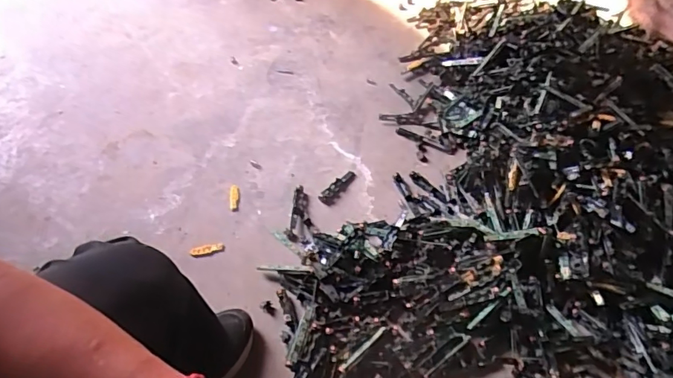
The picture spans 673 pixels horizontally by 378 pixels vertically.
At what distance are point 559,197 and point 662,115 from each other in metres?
0.45

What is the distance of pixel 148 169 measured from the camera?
100.4cm

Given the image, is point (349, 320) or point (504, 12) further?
point (504, 12)

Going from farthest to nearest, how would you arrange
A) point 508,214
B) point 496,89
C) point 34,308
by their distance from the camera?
point 496,89
point 508,214
point 34,308

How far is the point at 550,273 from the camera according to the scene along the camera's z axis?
862 millimetres

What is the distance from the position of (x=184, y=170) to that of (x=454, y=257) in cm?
56.9

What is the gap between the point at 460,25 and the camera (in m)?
1.24

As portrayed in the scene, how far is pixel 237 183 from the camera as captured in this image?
1.01 m

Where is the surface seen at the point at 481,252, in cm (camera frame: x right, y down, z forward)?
(26.4, 11.5, 87.9)

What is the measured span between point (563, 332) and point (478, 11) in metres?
0.83

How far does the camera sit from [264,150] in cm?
105.2

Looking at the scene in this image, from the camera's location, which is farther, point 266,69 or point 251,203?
point 266,69

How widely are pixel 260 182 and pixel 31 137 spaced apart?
49.1 centimetres

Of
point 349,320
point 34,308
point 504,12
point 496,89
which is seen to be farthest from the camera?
point 504,12

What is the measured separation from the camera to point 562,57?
3.119 ft

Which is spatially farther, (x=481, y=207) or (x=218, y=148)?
(x=218, y=148)

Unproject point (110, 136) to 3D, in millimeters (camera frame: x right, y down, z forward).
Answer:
(-485, -113, 1038)

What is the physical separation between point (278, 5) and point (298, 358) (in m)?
1.02

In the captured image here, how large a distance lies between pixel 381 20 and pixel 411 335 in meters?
0.89

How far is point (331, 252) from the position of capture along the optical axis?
87.6cm

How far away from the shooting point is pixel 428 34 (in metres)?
1.29

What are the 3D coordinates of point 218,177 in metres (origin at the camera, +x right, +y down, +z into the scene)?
(-0.248, -0.024, 1.018)

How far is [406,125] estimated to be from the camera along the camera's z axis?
111.3 cm
